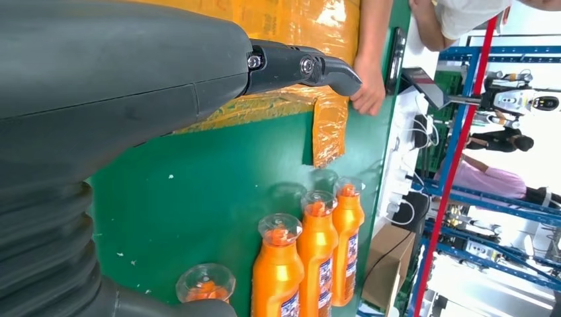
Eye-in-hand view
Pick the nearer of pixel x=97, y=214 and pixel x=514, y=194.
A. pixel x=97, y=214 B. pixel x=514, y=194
A
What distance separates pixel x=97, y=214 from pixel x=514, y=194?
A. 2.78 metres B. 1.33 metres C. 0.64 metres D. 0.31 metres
A
